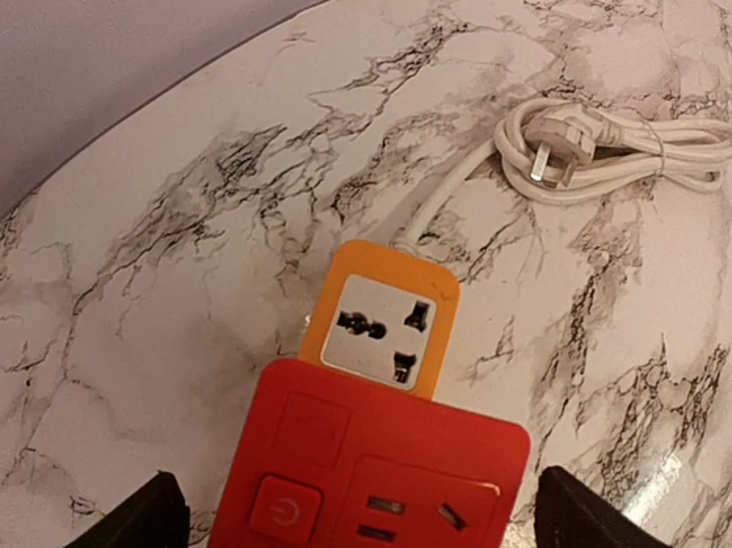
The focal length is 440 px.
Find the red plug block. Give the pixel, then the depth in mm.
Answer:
(374, 458), 82 mm

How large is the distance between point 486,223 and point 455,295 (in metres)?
0.060

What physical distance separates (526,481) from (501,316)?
0.075 metres

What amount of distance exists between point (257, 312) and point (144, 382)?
0.191 ft

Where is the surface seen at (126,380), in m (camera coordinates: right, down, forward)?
(-0.102, 0.046, 0.167)

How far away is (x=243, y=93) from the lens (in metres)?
0.215

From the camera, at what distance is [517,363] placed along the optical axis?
0.607 feet

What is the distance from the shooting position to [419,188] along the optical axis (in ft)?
0.678

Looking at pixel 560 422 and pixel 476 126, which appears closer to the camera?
pixel 560 422

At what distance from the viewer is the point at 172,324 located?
0.177 m

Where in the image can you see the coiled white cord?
(610, 156)

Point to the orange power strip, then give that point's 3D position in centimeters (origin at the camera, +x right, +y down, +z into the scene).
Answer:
(386, 268), at (0.7, -0.2, 16.0)

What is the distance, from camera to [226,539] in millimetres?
76

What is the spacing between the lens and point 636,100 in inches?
9.66

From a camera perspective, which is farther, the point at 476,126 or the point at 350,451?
the point at 476,126

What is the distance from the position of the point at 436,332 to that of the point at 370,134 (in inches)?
4.33

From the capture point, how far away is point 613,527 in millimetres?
63

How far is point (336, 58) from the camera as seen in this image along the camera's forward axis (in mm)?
228

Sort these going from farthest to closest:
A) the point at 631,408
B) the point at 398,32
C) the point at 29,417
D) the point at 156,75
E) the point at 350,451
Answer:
the point at 398,32 > the point at 156,75 > the point at 631,408 > the point at 29,417 > the point at 350,451

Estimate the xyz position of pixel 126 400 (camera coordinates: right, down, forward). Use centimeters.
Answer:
(-10.1, 5.4, 16.5)
